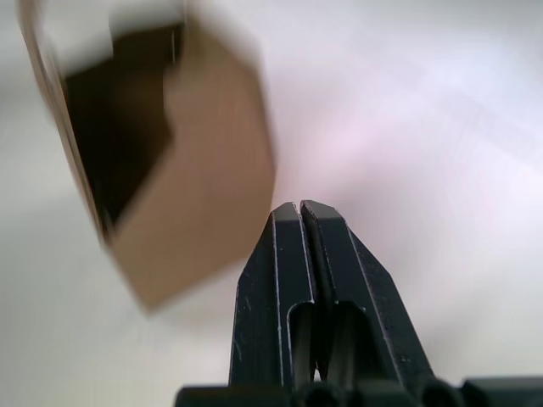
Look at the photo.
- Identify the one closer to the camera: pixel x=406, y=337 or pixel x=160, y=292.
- pixel x=406, y=337
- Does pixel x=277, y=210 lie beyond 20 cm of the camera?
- nope
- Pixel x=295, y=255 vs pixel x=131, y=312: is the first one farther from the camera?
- nope
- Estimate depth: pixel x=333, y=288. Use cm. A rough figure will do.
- 6 cm
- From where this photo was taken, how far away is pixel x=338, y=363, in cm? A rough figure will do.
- 6 cm
